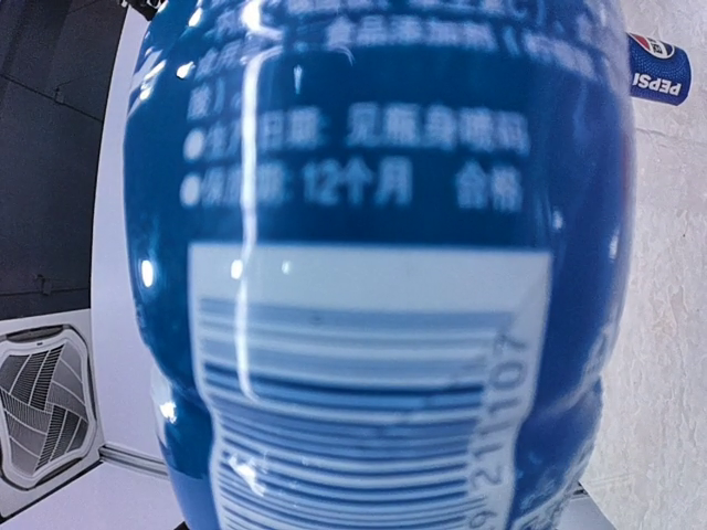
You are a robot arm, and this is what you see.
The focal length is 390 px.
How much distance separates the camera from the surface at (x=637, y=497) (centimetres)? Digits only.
34.6
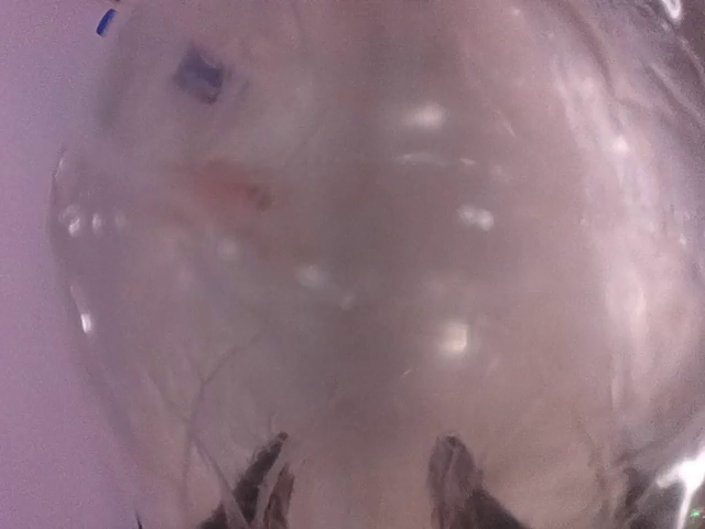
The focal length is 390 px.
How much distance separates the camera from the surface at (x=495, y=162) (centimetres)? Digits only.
32.9
